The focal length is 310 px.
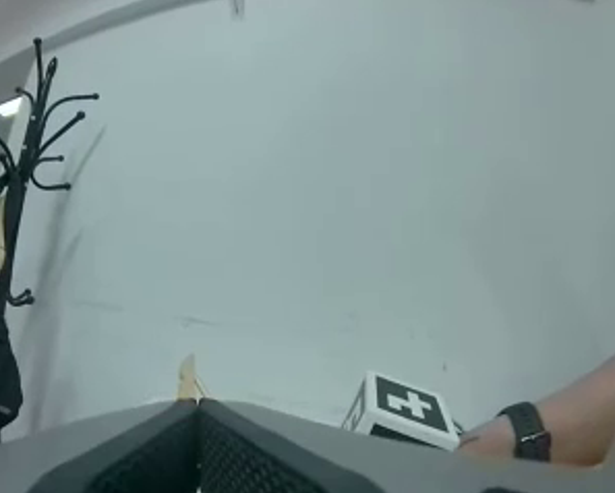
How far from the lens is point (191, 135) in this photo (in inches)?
31.66

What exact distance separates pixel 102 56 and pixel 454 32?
3.902ft

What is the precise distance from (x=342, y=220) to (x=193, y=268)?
37.6 cm

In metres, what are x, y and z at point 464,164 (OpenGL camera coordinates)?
(0.382, 0.188, -0.760)

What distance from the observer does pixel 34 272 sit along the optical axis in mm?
761

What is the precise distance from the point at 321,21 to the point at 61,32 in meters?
1.10

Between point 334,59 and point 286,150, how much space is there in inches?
12.15

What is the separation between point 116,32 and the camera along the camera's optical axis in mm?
913

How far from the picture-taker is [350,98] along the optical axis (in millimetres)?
800

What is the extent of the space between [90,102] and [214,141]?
548mm

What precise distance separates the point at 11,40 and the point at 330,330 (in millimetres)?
1998

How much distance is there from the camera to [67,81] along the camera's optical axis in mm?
893

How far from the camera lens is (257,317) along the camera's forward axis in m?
0.72

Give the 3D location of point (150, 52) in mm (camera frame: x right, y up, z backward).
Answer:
(-493, 680, -876)

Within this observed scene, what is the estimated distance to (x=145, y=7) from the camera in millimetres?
898

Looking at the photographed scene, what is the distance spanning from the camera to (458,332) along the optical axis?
0.70 metres

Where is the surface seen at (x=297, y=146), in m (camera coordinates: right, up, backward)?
(-0.018, 0.251, -0.783)

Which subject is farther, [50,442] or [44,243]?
[44,243]

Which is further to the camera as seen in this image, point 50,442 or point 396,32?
point 396,32

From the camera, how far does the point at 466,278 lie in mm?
717

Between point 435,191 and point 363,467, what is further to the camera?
point 435,191
